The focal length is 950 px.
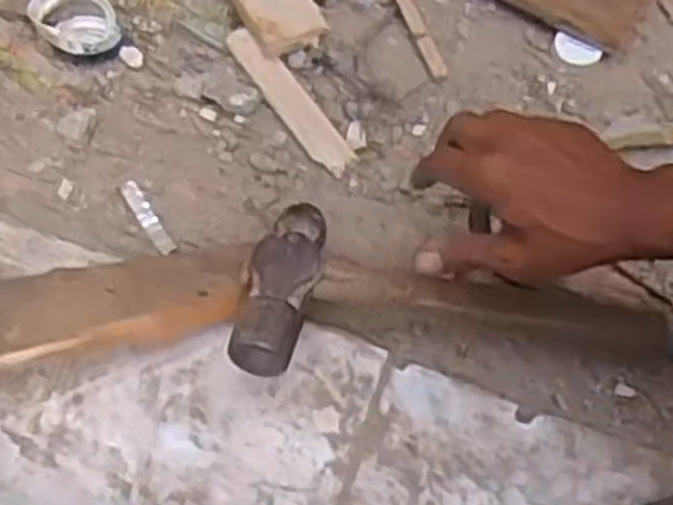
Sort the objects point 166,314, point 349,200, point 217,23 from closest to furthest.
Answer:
point 166,314, point 349,200, point 217,23

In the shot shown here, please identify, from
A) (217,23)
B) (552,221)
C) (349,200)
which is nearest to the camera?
(552,221)

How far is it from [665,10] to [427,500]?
0.460 metres

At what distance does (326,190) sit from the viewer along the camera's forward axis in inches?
27.80

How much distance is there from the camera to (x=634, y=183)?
48.8 cm

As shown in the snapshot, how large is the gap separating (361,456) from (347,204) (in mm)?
194

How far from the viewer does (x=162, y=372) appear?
0.610 m

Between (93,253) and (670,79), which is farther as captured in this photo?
(670,79)

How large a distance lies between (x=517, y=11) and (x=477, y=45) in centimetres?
4.3

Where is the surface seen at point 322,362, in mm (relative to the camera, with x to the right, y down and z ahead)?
(-9, 69, 611)

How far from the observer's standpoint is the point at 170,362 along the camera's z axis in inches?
24.09

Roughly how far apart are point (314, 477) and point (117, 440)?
0.404 feet

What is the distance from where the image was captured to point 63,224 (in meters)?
0.659

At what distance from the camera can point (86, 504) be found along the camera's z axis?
0.578 m

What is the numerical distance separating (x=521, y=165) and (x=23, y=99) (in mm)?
414

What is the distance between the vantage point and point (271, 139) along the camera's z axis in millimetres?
725

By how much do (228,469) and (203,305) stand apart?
0.100m

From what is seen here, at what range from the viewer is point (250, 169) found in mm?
711

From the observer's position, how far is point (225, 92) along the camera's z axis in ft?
2.437

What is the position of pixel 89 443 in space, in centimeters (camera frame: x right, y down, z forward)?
(-15.2, 11.7, 59.2)

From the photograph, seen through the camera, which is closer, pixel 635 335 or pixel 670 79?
pixel 635 335

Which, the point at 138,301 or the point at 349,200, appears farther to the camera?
the point at 349,200

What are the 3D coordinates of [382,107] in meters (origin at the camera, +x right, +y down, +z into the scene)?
(0.037, -0.115, 0.751)
